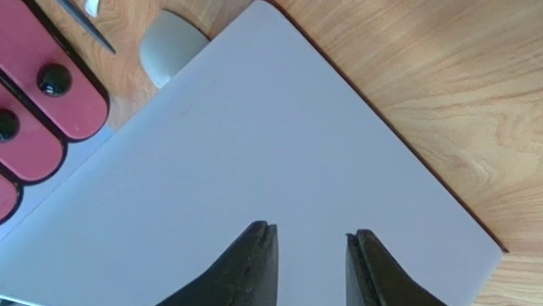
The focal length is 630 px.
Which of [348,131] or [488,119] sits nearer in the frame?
[488,119]

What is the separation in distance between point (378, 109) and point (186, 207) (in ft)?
0.262

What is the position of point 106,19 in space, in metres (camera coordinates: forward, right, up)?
(0.421, -0.107, 0.088)

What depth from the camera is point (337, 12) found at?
0.201 meters

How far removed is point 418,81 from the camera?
199 millimetres

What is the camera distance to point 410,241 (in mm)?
236

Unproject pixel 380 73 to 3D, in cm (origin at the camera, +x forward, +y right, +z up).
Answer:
(21.2, 3.7, 2.7)

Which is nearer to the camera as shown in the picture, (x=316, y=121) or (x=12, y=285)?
(x=12, y=285)

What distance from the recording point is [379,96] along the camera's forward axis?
22.5cm

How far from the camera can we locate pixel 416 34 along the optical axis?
178mm

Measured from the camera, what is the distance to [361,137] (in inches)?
9.16

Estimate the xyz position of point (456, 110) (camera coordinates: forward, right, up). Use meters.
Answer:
(0.195, 0.058, 0.013)

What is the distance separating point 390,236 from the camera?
0.233 meters

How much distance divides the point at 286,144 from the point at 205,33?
4.12 inches

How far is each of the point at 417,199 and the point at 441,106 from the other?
0.051 metres

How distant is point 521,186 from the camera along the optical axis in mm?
203

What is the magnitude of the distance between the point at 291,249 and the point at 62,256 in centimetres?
7.5

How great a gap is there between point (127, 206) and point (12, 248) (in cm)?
3.6

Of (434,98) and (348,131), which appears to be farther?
(348,131)

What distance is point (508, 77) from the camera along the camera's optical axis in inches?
6.43

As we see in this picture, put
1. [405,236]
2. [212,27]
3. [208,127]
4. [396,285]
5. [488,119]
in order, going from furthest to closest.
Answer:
[212,27], [405,236], [208,127], [488,119], [396,285]

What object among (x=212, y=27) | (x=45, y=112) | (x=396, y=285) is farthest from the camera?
(x=45, y=112)

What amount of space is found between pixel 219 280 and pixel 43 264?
0.111 metres
